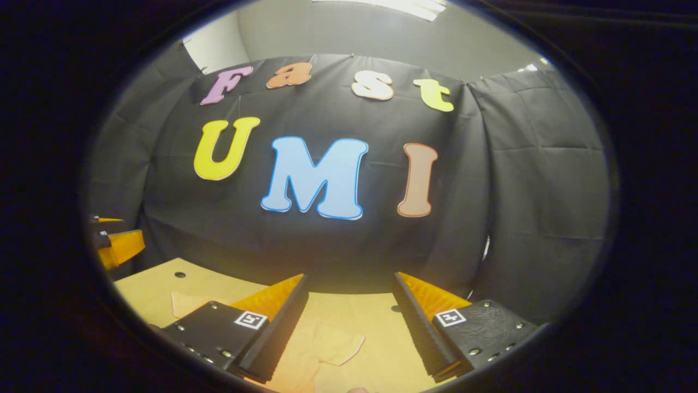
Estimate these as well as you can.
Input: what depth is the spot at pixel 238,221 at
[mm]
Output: roughly 530 millimeters
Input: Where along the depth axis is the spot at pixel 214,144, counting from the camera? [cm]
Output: roughly 52.6 centimeters
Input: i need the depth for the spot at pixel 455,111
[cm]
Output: roughly 61.1 centimeters
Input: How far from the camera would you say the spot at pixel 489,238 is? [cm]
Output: roughly 53.8 centimeters
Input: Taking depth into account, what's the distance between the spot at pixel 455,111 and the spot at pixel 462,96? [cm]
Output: roughly 18.0 centimeters
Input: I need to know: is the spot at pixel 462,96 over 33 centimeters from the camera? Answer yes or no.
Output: yes
